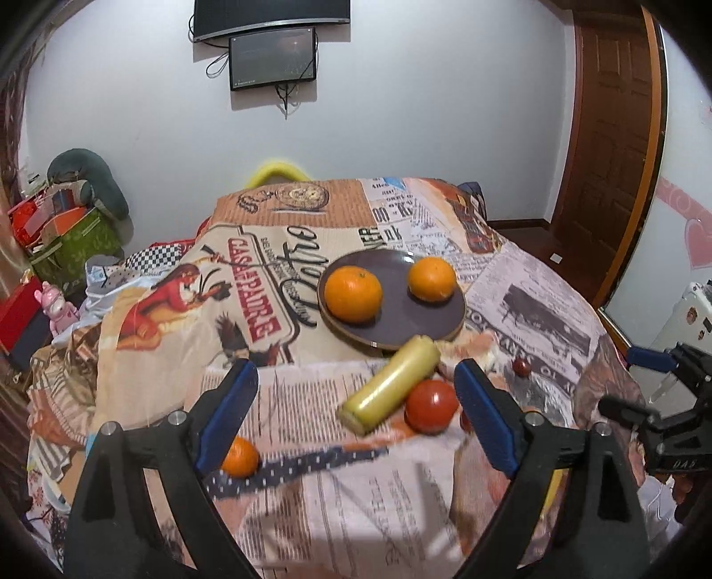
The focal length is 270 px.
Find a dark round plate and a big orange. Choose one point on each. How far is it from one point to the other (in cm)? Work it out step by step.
Dark round plate: at (404, 316), depth ≈ 33.9 cm
Big orange: at (352, 290), depth ≈ 29.5 cm
Gap in the image plane ≈ 7.2 cm
Depth gap = 33.9 − 29.5 = 4.4 cm
Straight-line distance = √(gap in the image plane² + depth gap²) = √(7.2² + 4.4²) = 8.4 cm
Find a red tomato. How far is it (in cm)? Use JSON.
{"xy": [431, 403], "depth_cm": 21.1}
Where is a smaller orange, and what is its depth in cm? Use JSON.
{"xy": [240, 463], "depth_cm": 17.2}
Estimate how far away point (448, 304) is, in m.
0.351
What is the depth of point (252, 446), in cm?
19.0
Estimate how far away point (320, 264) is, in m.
0.442
